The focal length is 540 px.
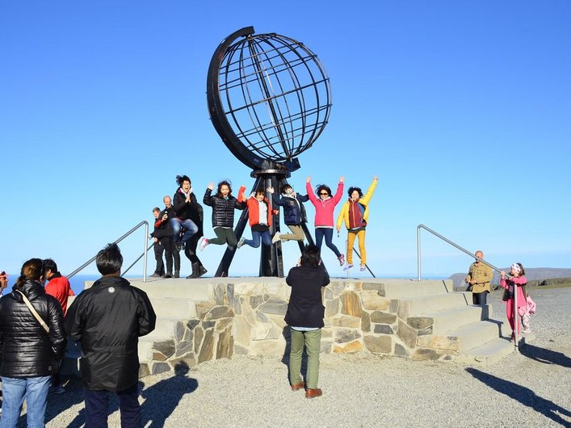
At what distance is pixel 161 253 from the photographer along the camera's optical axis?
9671 mm

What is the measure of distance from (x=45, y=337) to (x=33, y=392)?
405 millimetres

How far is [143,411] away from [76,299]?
7.08 feet

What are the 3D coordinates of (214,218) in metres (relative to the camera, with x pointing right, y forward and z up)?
(-1.24, 9.47, -0.08)

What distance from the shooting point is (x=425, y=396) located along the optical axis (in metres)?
5.92

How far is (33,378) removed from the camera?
405cm

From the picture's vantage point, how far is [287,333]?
805cm

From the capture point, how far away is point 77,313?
3850 millimetres

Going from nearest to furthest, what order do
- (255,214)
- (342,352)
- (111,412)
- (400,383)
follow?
1. (111,412)
2. (400,383)
3. (342,352)
4. (255,214)

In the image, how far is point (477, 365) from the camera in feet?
23.9

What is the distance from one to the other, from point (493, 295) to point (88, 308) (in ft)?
59.0

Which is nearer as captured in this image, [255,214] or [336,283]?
[336,283]

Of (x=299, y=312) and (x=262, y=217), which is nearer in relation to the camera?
(x=299, y=312)

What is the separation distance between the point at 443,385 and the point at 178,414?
3.07 metres

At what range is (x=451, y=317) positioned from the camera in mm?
8171

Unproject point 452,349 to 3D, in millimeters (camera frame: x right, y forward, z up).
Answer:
(2304, 7473, -1864)

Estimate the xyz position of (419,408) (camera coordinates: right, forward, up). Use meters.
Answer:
(1.36, 5.49, -1.97)

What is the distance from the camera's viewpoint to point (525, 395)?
594cm

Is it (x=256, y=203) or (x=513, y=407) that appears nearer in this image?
(x=513, y=407)

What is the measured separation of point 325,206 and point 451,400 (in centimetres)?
443

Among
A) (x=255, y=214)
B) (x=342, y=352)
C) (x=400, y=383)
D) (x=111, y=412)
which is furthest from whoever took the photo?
(x=255, y=214)

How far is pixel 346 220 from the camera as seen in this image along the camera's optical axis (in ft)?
31.9

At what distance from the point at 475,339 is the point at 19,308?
626cm
